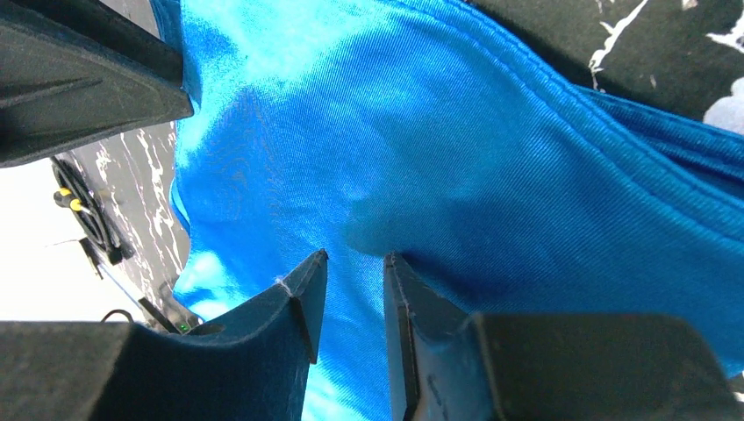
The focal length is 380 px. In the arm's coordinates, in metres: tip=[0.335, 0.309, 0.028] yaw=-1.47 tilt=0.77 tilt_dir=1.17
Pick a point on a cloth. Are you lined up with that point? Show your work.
Cloth: at (386, 135)
Spot straight below the gripper: (367, 248)
Offset right in the picture ≈ 0.010 m
Offset up in the picture ≈ 0.051 m
Picture right, in the arm's axes = (cos(yaw), sin(yaw)) = (cos(-1.47), sin(-1.47)) = (0.101, -0.995)
Picture up, in the arm's axes = (-sin(yaw), cos(yaw)) = (0.995, 0.101)
Move = offset right × picture right + offset up × picture up = 0.010 × (0.101, -0.995) + 0.051 × (0.995, 0.101) = (0.052, -0.005) m
Goal = tip + move = (0.335, 0.309) + (0.052, -0.005) = (0.387, 0.304) m
Distance to move = √(0.052² + (-0.005)²) = 0.052 m
Lined up (within 0.02 m)? 0.052 ≥ 0.02, so no
